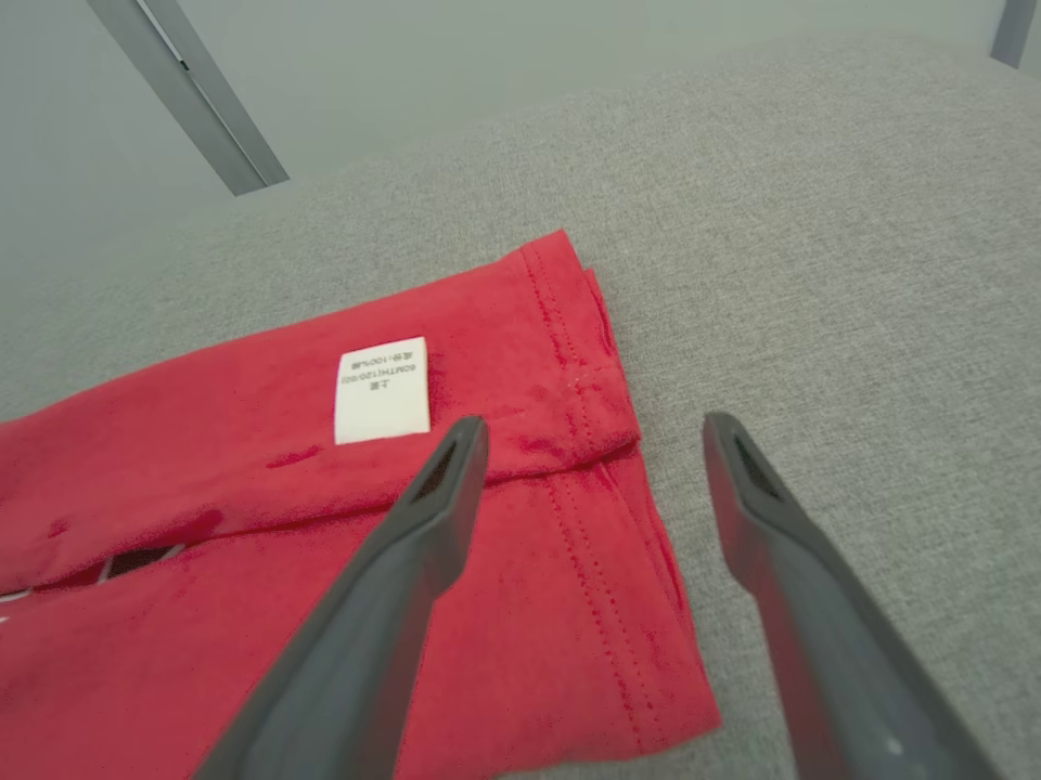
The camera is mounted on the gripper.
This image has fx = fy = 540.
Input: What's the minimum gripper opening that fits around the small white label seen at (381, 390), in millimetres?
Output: 27 millimetres
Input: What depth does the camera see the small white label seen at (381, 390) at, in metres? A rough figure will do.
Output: 0.16 metres
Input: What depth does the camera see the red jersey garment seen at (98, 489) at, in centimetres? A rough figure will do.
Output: 16 centimetres
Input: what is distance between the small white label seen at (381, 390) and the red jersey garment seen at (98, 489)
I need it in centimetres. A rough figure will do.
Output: 10 centimetres
